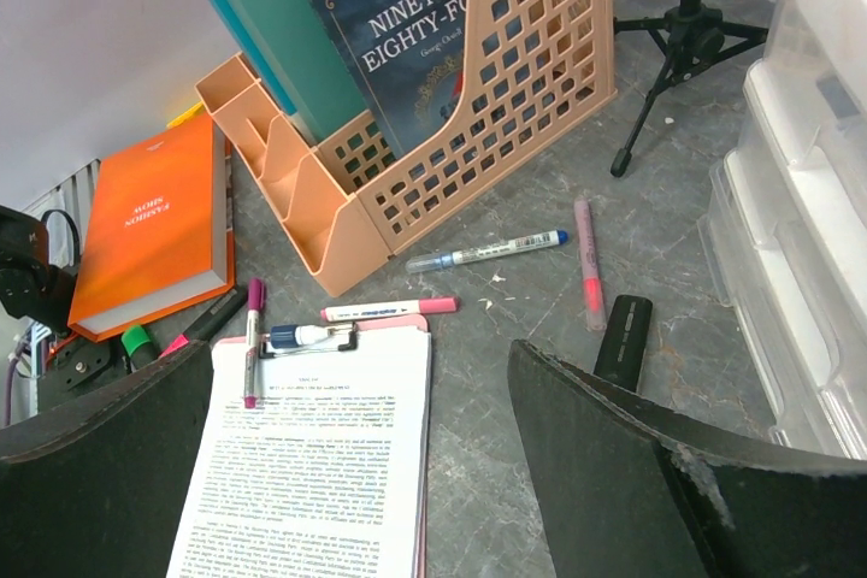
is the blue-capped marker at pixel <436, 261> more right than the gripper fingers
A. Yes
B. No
A.
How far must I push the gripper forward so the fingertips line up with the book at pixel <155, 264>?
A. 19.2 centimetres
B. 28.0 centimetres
B.
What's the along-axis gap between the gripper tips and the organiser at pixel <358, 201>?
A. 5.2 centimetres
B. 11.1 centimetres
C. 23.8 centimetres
C.
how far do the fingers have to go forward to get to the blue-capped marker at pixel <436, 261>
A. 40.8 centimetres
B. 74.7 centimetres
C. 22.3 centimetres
C.
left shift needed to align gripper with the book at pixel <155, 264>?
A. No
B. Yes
B.
